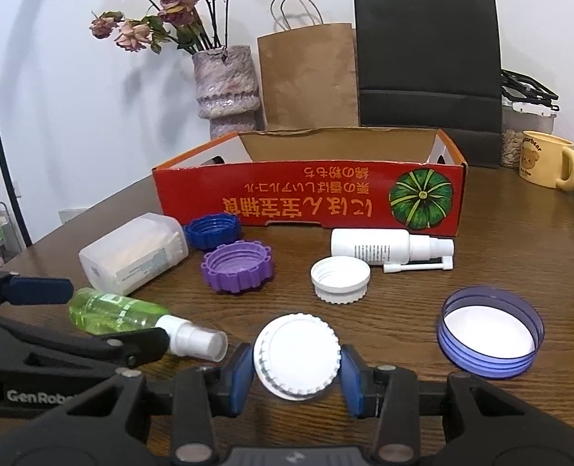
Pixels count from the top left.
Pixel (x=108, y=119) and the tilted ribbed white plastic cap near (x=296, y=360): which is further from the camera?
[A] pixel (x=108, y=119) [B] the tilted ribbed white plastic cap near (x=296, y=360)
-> [A] pixel (x=108, y=119)
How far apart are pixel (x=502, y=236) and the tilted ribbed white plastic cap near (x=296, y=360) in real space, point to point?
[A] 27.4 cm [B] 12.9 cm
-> [A] 27.4 cm
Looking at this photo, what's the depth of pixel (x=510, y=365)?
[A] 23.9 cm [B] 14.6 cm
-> [B] 14.6 cm
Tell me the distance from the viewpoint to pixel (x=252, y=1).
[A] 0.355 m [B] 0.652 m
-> [B] 0.652 m
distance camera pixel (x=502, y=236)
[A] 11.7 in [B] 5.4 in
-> [A] 11.7 in
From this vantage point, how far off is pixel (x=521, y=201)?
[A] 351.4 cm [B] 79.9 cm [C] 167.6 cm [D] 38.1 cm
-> [D] 38.1 cm
